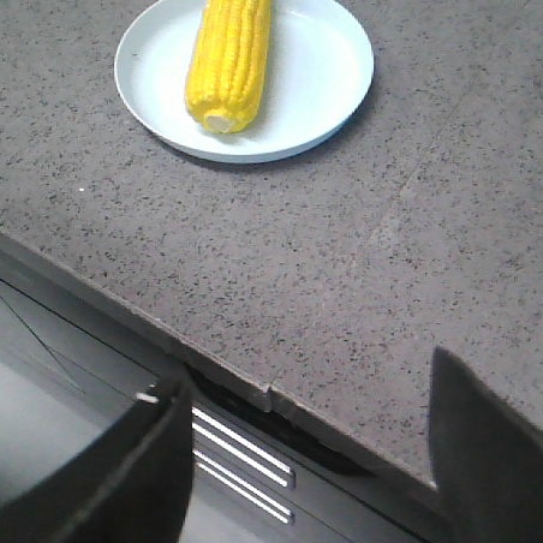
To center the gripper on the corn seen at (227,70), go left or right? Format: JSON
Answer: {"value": "left"}
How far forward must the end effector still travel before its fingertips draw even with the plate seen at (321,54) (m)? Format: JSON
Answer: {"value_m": 0.380}
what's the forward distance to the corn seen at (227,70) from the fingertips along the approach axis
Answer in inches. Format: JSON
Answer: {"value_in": 11.8}
